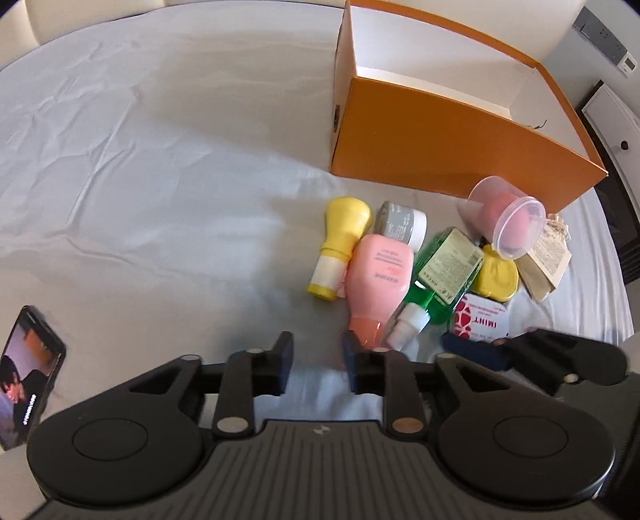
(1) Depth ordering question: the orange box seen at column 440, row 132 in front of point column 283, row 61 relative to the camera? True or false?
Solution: true
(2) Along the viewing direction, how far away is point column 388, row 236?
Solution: Looks like 22 cm.
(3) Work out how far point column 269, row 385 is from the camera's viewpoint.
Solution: Somewhere near 10 cm.
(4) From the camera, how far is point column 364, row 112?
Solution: 20 cm or so.
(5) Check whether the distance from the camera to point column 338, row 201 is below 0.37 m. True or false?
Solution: true
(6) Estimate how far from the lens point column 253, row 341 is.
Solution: 21 cm, roughly.
